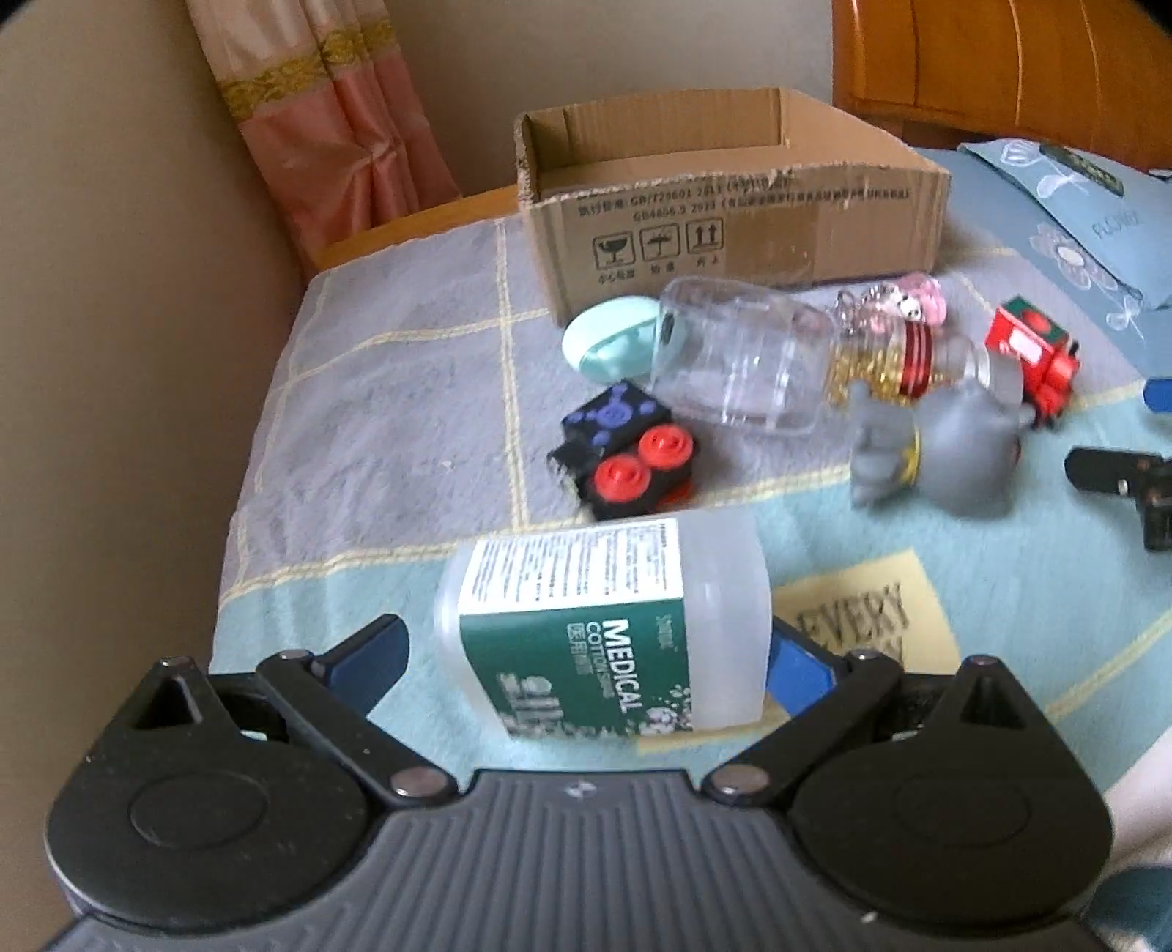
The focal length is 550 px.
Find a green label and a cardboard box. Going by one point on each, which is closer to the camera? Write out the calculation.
Green label: pixel (595, 663), depth ≈ 12.0 cm
Cardboard box: pixel (767, 187), depth ≈ 23.4 cm
Comparison: 12.0 < 23.4
Closer: green label
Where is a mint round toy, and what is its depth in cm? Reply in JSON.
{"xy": [608, 342], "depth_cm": 25.2}
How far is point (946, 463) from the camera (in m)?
0.164
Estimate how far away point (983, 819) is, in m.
0.042
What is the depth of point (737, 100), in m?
0.389
